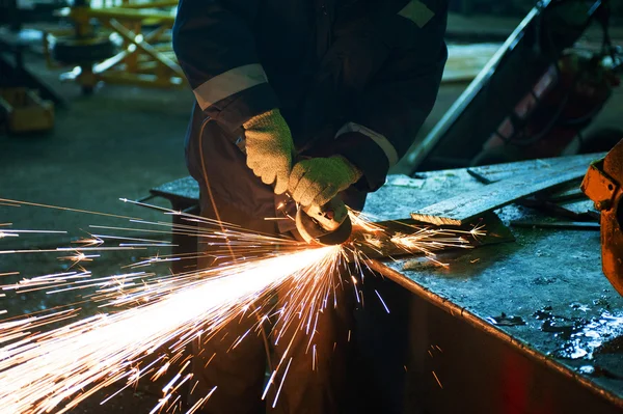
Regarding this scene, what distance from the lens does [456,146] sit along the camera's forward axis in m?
4.54

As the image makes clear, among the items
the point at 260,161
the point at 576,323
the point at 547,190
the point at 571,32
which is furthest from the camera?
the point at 571,32

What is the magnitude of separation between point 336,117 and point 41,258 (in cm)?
225

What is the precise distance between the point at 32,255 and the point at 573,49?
367 cm

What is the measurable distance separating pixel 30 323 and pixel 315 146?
5.58ft

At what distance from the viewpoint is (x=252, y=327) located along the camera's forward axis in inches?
90.0

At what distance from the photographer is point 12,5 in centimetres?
1111

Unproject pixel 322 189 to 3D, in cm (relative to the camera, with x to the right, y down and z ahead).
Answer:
(3, -5, 196)

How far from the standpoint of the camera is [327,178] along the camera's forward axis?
199cm

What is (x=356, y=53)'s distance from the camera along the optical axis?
2188mm

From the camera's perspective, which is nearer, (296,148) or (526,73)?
(296,148)

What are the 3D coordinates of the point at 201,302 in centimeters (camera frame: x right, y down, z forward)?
(-39, 34, 243)

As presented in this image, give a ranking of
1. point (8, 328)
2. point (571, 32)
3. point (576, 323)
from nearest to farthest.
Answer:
1. point (576, 323)
2. point (8, 328)
3. point (571, 32)

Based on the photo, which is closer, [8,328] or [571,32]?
[8,328]

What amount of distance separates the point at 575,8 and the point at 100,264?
3.18 metres

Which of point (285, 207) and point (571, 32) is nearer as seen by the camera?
point (285, 207)

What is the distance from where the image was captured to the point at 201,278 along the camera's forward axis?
241 centimetres

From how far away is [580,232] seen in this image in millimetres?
2334

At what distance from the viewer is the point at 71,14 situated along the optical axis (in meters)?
7.82

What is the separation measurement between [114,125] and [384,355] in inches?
210

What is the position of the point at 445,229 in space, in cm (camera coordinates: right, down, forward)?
(45, 8, 228)

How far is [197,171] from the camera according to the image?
7.60 ft

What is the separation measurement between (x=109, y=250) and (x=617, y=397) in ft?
10.4
